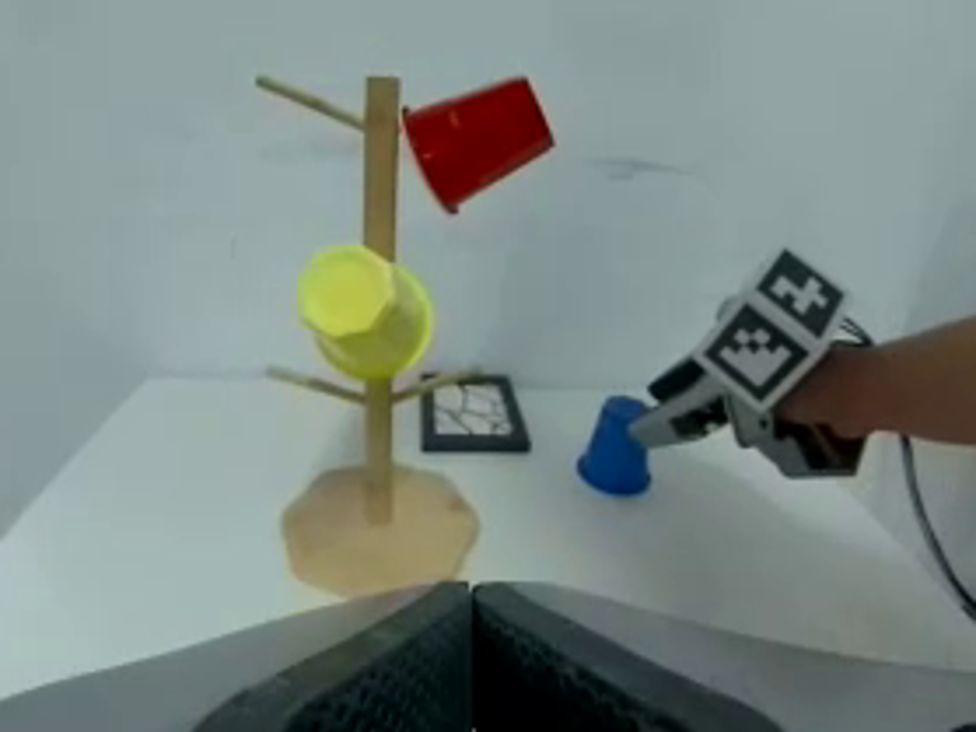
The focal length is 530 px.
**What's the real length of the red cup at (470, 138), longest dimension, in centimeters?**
7.7 centimeters

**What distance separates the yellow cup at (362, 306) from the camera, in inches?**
9.8 inches

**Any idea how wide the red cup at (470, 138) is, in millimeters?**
53 millimeters

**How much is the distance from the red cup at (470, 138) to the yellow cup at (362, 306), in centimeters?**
11.9 centimeters

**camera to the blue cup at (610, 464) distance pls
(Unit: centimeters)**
47.9 centimeters

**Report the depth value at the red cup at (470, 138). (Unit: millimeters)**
291 millimeters

